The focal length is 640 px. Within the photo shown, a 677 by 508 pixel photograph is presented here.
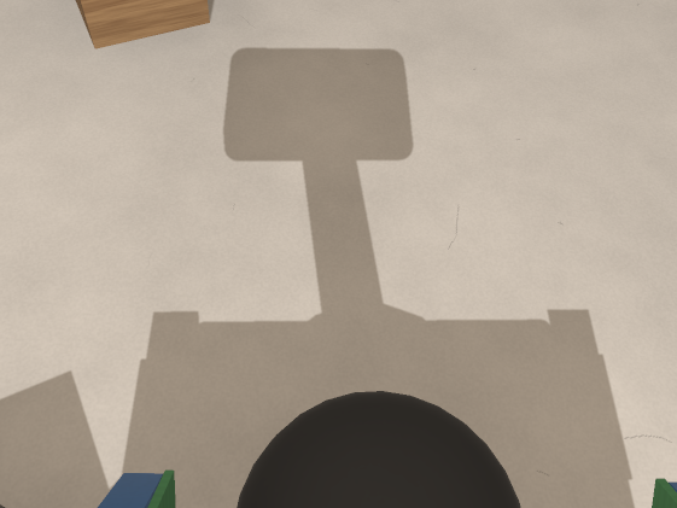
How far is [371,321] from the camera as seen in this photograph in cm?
15.8

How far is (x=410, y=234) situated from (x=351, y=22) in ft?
0.299

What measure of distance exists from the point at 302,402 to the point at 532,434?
0.052m

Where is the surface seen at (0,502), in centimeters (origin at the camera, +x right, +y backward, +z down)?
(-6.8, -12.9, 5.0)

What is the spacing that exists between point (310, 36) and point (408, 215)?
80mm

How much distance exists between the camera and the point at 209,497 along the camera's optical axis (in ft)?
0.434

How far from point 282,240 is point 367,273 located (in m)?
0.024

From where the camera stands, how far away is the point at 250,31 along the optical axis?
0.215m

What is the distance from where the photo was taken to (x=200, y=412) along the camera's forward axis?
142 millimetres

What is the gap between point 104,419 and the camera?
0.140 metres

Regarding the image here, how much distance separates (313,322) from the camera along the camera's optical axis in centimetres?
15.6

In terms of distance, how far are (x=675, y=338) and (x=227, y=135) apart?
132 mm

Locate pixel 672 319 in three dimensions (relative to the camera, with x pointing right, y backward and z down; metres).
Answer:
(0.085, -0.164, 0.017)

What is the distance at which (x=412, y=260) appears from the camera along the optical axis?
0.168 m

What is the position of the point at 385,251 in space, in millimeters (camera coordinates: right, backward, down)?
(12, -169, -1)

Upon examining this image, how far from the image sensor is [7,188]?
17.2cm

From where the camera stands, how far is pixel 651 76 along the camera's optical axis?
217 millimetres
